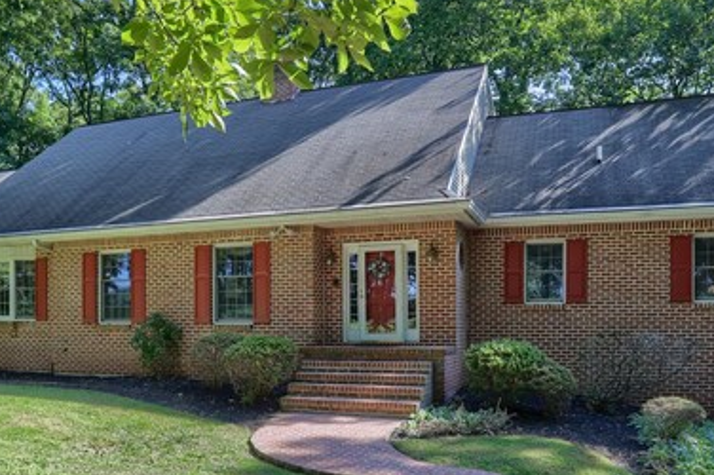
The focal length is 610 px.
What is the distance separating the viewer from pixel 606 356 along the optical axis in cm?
1044

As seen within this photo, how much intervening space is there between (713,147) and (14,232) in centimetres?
1398

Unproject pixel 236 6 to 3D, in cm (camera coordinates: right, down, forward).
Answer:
(-52, -97, 265)

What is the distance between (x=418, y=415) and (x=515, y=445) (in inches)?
59.4

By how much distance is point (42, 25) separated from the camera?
24280mm

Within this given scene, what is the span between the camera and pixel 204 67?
2.75m

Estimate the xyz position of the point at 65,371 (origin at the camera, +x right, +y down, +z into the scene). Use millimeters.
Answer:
(-6103, 2810, 12341)

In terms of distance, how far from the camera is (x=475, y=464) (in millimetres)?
6338

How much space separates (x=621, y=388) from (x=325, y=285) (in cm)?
527

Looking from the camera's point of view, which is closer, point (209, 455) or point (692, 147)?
point (209, 455)

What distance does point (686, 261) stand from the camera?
10548 mm

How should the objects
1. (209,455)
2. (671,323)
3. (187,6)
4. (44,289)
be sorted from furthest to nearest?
(44,289) → (671,323) → (209,455) → (187,6)

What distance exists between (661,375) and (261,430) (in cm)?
677

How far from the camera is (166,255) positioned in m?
11.7

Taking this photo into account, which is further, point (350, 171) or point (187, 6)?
point (350, 171)

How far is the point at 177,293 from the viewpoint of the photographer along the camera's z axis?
11.6m

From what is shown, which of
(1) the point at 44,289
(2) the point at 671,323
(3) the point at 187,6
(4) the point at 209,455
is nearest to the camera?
(3) the point at 187,6

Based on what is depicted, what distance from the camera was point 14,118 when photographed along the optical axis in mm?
25348

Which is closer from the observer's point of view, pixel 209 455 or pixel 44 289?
pixel 209 455

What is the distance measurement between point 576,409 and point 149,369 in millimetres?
7651

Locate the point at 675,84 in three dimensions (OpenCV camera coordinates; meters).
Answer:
(10.62, -5.05, 21.31)

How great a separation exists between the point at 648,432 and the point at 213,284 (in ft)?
24.7

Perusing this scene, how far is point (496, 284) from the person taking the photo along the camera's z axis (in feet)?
37.4
